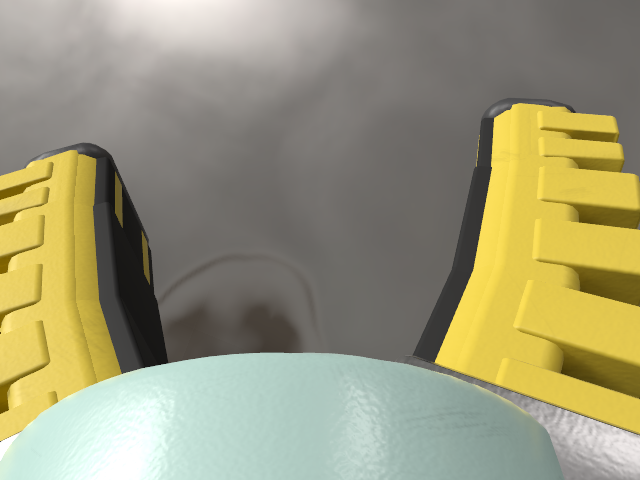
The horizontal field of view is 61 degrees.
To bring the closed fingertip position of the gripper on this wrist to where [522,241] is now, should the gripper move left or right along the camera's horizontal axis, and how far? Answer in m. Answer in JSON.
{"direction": "right", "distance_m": 0.034}

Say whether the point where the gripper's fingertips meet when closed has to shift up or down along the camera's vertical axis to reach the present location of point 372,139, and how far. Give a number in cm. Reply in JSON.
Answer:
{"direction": "up", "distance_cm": 2.3}

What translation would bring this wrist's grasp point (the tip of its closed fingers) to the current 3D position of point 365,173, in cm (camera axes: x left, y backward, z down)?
(-1.9, -5.1, -1.3)

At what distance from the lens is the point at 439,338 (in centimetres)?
7.0

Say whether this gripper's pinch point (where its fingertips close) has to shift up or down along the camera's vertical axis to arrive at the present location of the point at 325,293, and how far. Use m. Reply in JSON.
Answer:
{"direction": "down", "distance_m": 0.025}

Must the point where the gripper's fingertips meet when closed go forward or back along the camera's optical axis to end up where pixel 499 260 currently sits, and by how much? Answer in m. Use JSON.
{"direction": "back", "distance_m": 0.042}

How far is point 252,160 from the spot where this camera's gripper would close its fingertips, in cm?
5.9

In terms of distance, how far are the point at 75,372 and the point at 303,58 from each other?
0.425ft

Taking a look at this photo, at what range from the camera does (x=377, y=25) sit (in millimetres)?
170

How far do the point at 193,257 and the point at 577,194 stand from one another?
121 mm

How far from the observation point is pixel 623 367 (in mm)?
62

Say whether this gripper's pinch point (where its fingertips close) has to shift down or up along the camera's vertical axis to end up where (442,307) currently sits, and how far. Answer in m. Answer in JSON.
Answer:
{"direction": "down", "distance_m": 0.018}

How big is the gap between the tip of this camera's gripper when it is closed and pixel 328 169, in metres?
0.054

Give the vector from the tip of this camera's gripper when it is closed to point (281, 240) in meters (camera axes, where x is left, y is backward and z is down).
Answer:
(0.008, -0.052, 0.008)

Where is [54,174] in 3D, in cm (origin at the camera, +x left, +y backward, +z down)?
(5.2, -10.6, -1.3)

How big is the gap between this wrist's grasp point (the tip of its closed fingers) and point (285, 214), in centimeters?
5.3

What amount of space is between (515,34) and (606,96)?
1.31 inches

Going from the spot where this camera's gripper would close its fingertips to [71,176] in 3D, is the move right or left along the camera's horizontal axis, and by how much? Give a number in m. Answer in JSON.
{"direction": "left", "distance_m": 0.044}

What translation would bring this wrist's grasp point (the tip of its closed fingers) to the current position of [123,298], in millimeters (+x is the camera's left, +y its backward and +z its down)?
(26, 33, 17)

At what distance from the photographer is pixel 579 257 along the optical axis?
7.4cm
